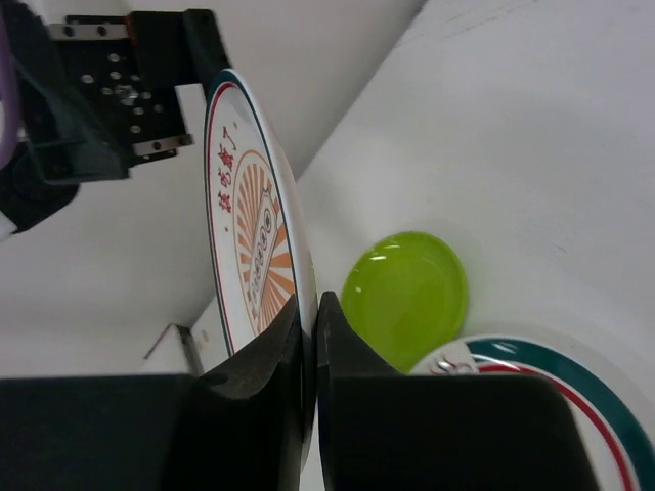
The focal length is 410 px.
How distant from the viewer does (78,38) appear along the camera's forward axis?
25.9 cm

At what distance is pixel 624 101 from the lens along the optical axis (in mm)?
344

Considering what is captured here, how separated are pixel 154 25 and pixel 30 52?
88 millimetres

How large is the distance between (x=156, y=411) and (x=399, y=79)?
1.983ft

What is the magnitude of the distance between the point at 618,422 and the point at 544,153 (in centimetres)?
23.5

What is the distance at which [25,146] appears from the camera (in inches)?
11.60

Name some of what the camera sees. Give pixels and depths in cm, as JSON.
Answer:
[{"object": "lime green plate", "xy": [404, 299], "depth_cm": 41.4}, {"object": "sunburst plate", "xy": [252, 246], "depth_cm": 21.2}]

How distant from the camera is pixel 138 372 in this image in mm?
750

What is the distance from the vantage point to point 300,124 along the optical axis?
0.657 m

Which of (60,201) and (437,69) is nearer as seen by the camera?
(60,201)

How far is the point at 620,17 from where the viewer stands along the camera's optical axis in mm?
377

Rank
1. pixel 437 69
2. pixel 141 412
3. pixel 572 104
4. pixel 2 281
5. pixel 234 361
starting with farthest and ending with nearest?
pixel 2 281, pixel 437 69, pixel 572 104, pixel 234 361, pixel 141 412

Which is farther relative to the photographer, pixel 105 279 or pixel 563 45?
pixel 105 279

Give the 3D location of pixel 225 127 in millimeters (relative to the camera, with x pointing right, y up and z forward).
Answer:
(-52, 61, 203)

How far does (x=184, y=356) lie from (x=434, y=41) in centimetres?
61.0

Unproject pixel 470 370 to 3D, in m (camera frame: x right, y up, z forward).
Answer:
(0.117, -0.101, 0.333)

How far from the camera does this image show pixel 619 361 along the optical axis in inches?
10.94

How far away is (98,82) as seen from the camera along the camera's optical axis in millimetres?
268
